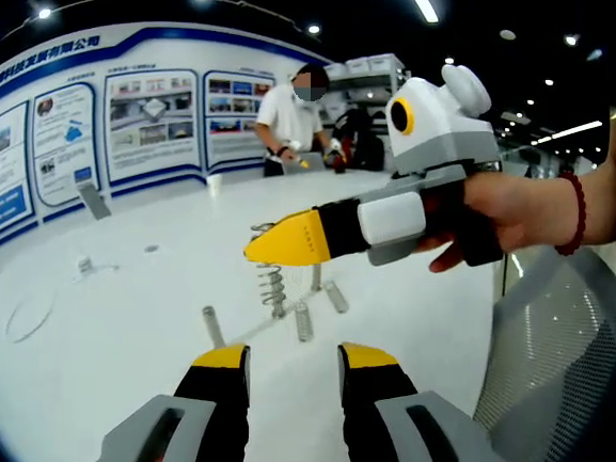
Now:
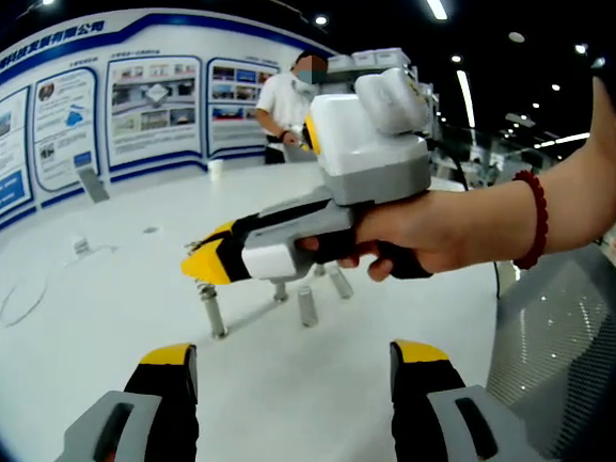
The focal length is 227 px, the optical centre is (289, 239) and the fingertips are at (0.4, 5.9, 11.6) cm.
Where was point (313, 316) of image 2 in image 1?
[309, 331]
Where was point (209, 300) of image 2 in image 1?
[209, 319]
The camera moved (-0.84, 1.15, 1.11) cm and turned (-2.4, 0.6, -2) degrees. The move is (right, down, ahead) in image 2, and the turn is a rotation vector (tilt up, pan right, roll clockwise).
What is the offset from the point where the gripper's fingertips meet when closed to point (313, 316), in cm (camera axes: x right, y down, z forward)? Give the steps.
Same point in image 1: (309, 331)
Lens distortion: too large to triangulate
Depth ≈ 22.5 cm
Right of the camera ≈ 2.5 cm
Down from the camera ≈ 8.0 cm
Offset = (right, down, depth) - fingertips = (2.5, 8.0, 22.5) - (0.4, 5.9, 11.6) = (2.1, 2.1, 10.9) cm
Between the fingers? no
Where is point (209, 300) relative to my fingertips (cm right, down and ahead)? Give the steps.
Same point in image 1: (209, 319)
Lens distortion: small
With the camera's turn undone = (209, 319) rotated by (2.4, -0.6, 2) degrees = (205, 306)
Shift in y = 306 - 300 = 6 px, too small to triangulate
Depth ≈ 18.0 cm
Right of the camera ≈ -6.7 cm
Down from the camera ≈ 5.2 cm
Offset = (right, down, depth) - fingertips = (-6.7, 5.2, 18.0) - (0.4, 5.9, 11.6) = (-7.1, -0.7, 6.4) cm
Between the fingers? no
